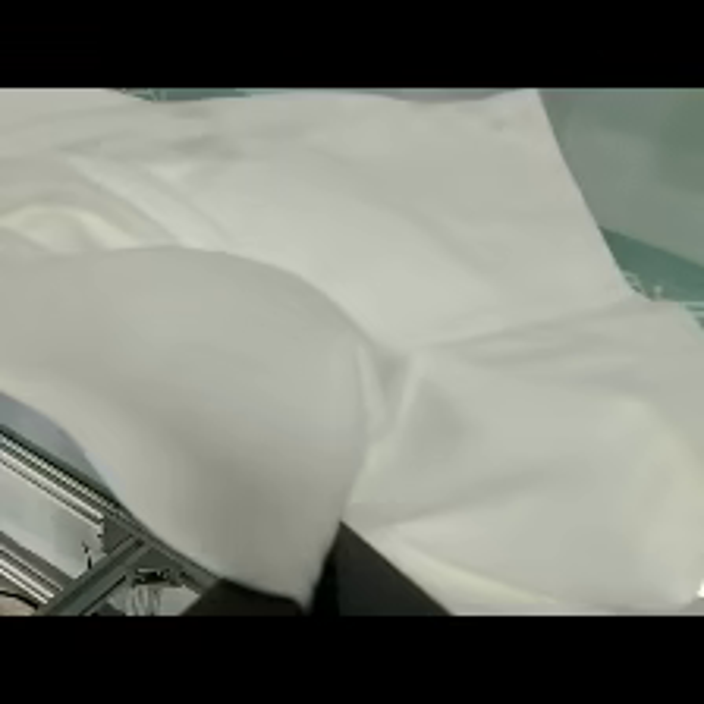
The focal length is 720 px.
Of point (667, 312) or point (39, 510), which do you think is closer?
point (667, 312)

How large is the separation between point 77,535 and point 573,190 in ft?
1.53

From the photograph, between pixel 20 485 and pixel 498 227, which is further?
pixel 20 485

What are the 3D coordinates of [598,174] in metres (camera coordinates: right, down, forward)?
(0.132, -0.098, 0.326)

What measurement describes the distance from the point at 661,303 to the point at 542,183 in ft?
0.26

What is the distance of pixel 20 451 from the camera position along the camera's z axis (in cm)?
60.5

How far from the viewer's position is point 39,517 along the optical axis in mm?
626

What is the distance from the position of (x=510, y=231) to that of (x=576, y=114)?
0.06 meters

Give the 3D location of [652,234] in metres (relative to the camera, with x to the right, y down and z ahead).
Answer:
(0.156, -0.071, 0.324)

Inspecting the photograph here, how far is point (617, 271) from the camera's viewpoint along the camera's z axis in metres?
0.35

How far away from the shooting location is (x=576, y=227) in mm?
352

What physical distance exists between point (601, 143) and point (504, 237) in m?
0.06

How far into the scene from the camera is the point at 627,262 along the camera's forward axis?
1.099ft

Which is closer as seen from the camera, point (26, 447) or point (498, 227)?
point (498, 227)

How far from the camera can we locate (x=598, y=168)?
0.33 m

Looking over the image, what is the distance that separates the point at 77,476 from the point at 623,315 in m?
0.43

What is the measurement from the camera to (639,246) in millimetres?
329

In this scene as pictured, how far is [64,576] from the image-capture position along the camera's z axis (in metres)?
0.64

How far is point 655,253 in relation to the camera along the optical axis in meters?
0.33

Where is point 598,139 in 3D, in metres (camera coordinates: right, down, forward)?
(0.130, -0.112, 0.321)

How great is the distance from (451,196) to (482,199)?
0.052ft
